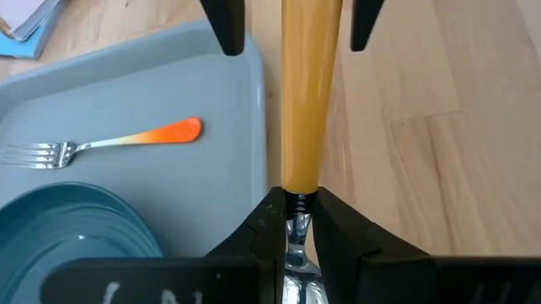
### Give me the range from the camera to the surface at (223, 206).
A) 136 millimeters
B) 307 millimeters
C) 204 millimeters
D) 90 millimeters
C

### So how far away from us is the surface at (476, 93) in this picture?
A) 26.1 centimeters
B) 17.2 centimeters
B

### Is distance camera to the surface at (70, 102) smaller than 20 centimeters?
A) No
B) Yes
A

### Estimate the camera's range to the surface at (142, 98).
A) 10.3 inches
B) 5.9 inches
A

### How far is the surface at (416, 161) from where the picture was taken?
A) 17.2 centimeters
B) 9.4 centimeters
A

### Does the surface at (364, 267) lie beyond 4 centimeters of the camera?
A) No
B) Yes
B

